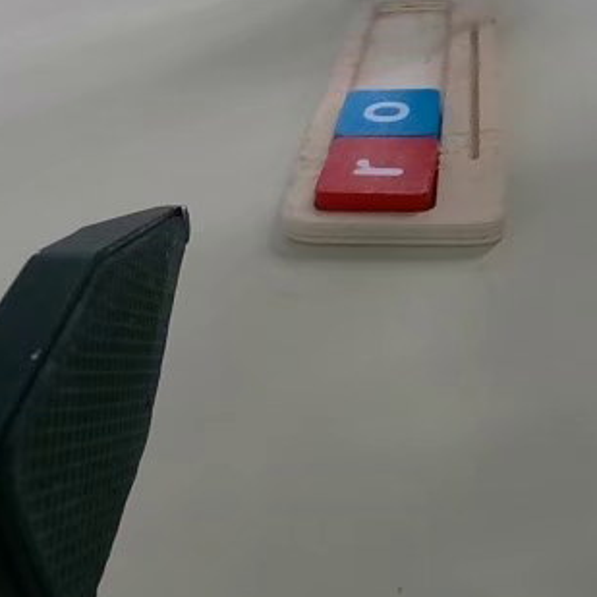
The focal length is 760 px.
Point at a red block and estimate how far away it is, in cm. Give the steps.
Position in the image: (371, 174)
Edge pixels: (321, 174), (437, 174)
Span in the image = 437 - 321 = 116 px
True span ≈ 3.2 cm
Depth = focal length × true span / span in the image = 760 × 3.2 / 116 = 21.0 cm
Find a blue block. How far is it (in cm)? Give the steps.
Position in the image: (375, 113)
Edge pixels: (341, 113), (441, 113)
Span in the image = 441 - 341 = 100 px
True span ≈ 3.1 cm
Depth = focal length × true span / span in the image = 760 × 3.1 / 100 = 23.6 cm
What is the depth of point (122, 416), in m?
0.078
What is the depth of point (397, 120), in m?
0.233
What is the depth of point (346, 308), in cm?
18.2
